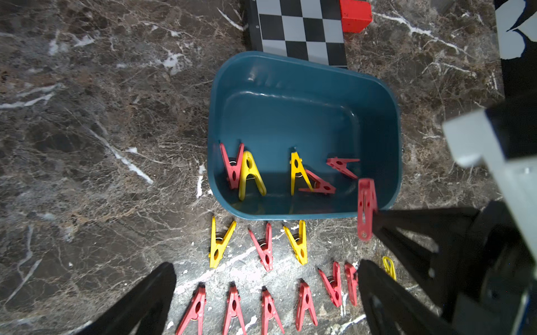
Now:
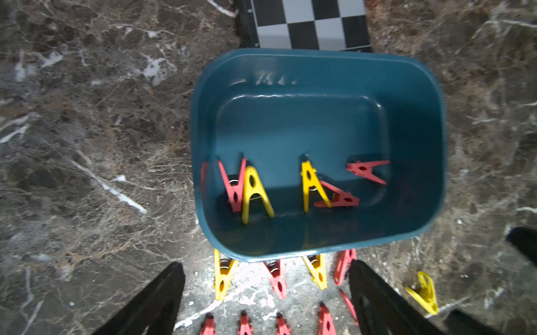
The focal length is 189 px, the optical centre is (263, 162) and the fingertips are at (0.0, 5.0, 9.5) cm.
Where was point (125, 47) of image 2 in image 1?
[150, 40]
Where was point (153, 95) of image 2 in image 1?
[170, 83]
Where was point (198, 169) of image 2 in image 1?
[211, 145]
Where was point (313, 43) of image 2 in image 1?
[305, 58]
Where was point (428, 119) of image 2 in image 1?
[389, 127]
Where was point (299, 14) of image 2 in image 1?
[294, 35]
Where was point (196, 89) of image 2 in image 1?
[214, 79]
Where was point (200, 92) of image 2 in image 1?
[218, 82]
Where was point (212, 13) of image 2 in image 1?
[225, 25]
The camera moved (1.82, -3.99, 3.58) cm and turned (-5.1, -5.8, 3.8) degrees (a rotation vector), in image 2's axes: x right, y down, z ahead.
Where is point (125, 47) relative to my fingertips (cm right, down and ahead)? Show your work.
Same point in image 1: (150, 40)
Lens distortion: small
With the camera's turn undone = (150, 40) rotated by (5.1, 5.8, -3.8) degrees = (161, 30)
Parallax in x = 161 - 125 = 36 px
Pixels from centre = 161 - 263 = -102 px
Depth = (focal length * move right - pixels from centre * move ahead) / parallax = (189 * 1.82 - (-102) * 3.58) / 36 = (343.98 - (-365.16)) / 36 = 709.14 / 36 = 19.7 cm
Right of the camera: about -14.5 cm
Down from the camera: about -11.3 cm
From the fingertips = (right, down, depth) - fingertips = (-14.5, -11.3, 19.7) - (0.0, 5.0, 9.5) = (-14.5, -16.3, 10.2) cm
Between the fingers? no
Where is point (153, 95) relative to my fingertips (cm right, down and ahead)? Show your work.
Same point in image 1: (170, 83)
Lens distortion: small
With the camera's turn undone = (170, 83) rotated by (5.1, 5.8, -3.8) degrees = (184, 72)
Parallax in x = 184 - 153 = 31 px
Pixels from centre = 184 - 263 = -79 px
Depth = (focal length * move right - pixels from centre * move ahead) / parallax = (189 * 1.82 - (-79) * 3.58) / 31 = (343.98 - (-282.82)) / 31 = 626.8 / 31 = 20.2 cm
Right of the camera: about -11.8 cm
Down from the camera: about -6.7 cm
From the fingertips = (right, down, depth) - fingertips = (-11.8, -6.7, 20.2) - (0.0, 5.0, 9.5) = (-11.8, -11.7, 10.7) cm
Between the fingers? no
